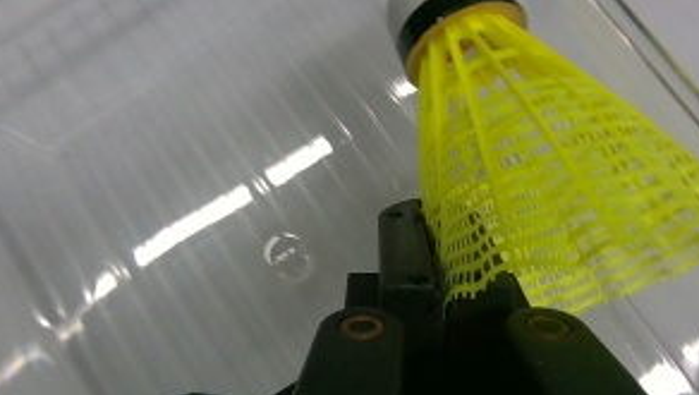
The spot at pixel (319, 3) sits 179 millimetres from the camera.
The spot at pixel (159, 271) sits 164 millimetres from the camera.
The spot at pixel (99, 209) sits 170 millimetres from the camera.
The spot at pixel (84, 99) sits 178 millimetres from the camera.
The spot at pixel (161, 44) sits 180 millimetres from the camera.
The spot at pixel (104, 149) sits 174 millimetres from the camera.
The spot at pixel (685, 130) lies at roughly 161 millimetres from the camera.
